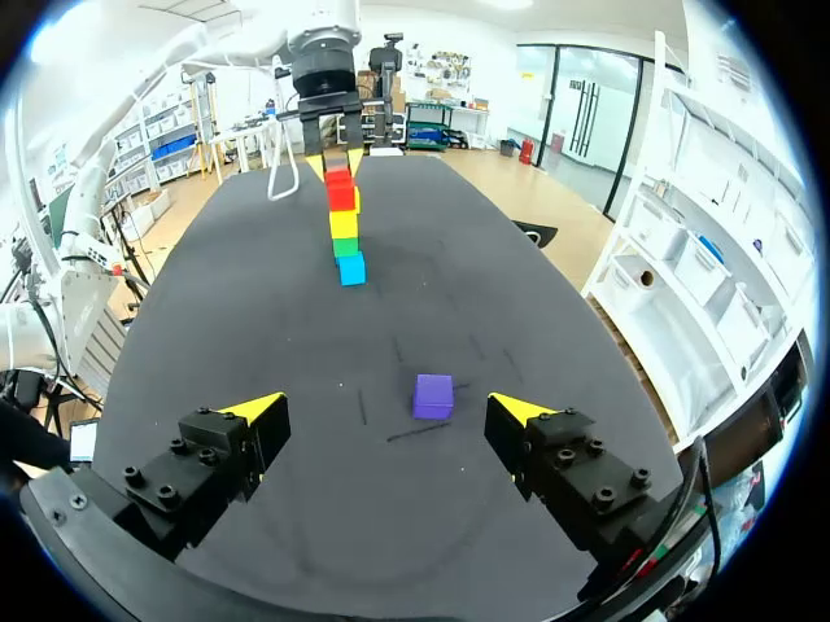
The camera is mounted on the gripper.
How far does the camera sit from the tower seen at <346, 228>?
12.1 inches
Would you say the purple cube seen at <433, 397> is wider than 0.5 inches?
Yes
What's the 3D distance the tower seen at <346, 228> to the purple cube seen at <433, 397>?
8.2 inches
